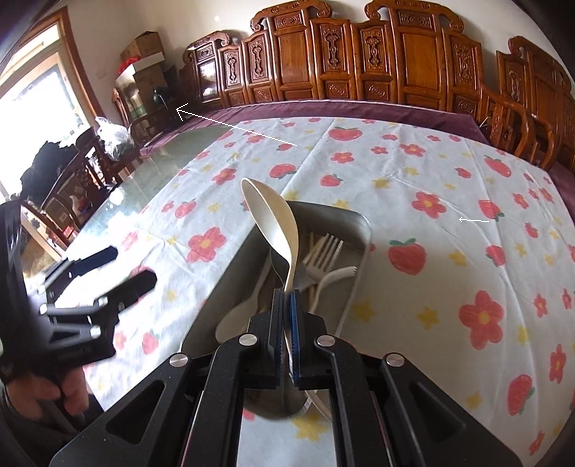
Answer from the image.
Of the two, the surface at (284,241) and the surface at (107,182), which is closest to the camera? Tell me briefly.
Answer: Looks like the surface at (284,241).
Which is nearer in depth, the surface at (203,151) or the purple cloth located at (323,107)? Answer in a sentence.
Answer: I'd say the surface at (203,151).
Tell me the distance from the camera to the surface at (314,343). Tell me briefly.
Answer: Close to 75 millimeters.
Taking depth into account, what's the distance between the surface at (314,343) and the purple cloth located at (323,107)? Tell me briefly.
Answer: approx 1078 millimeters
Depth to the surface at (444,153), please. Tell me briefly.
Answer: Maybe 345 millimeters.
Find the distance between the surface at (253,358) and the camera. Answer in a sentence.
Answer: I'd say 71 millimeters.
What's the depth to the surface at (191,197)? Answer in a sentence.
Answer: It's about 410 millimeters away.
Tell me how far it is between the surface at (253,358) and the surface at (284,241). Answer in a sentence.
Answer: I'd say 85 millimeters.
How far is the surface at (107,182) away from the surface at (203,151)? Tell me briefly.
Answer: roughly 1075 millimeters
